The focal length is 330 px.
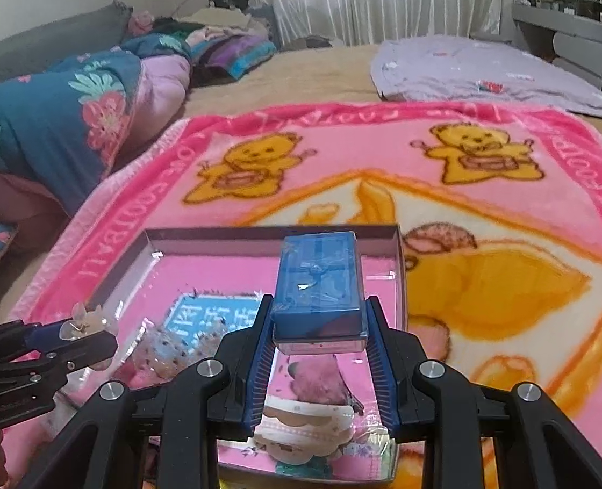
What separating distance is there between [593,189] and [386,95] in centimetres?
47.8

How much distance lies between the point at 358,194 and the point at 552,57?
2445 mm

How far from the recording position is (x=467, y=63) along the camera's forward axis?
87.9 centimetres

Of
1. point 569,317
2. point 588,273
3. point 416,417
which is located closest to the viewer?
point 416,417

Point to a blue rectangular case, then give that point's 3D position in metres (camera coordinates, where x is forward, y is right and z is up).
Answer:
[320, 292], at (0.106, 0.006, -0.016)

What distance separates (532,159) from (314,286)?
0.481 m

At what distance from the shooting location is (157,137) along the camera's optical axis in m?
0.783

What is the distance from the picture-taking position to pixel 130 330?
30.6cm

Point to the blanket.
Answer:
[591,354]

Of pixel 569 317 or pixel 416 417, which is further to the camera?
pixel 569 317

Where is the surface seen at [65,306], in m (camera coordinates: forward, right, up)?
(0.356, -0.317, -0.087)

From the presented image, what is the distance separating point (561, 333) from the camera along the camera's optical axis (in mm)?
208

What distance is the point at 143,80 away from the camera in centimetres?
59.9

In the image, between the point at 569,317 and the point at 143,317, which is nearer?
the point at 569,317

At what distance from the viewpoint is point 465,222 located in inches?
13.34

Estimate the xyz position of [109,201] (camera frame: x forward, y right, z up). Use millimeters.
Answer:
(517, -345, 72)

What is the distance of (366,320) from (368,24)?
2.706 metres

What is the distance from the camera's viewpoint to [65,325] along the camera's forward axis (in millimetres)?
192

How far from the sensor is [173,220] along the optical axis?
45.2cm
